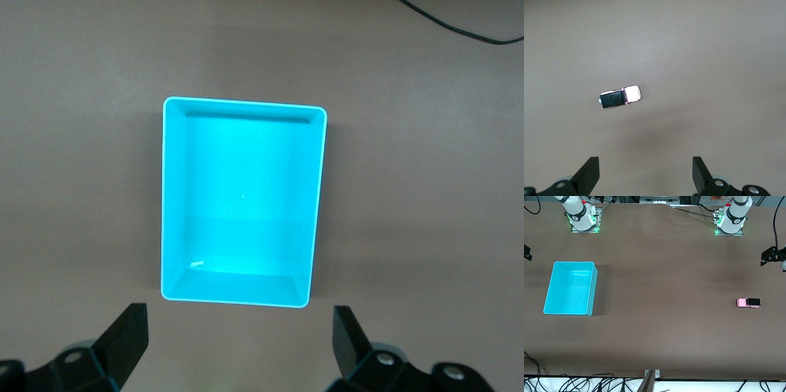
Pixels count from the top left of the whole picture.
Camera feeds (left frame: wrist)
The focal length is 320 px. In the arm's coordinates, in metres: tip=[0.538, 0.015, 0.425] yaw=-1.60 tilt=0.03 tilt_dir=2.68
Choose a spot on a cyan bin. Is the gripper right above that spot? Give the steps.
Cyan bin: pixel (244, 105)
Spot straight below the gripper: (258, 197)
Gap right in the picture ~ -0.017 m
Gap up in the picture ~ 0.151 m
Picture right, in the arm's axes = (cos(yaw), sin(yaw)) = (cos(-1.60), sin(-1.60)) = (-0.029, -1.000)
Picture up, in the arm's axes = (-sin(yaw), cos(yaw)) = (1.000, -0.029)
Move = gap right * picture right + gap up * picture up = -0.017 * (-0.029, -1.000) + 0.151 * (1.000, -0.029) = (0.151, 0.013) m
New position = tip + move = (0.538, 0.015) + (0.151, 0.013) = (0.689, 0.028) m
Distance to move = sqrt(0.151**2 + 0.013**2) = 0.152 m
Lined up (within 0.02 m)? 0.152 >= 0.02, so no
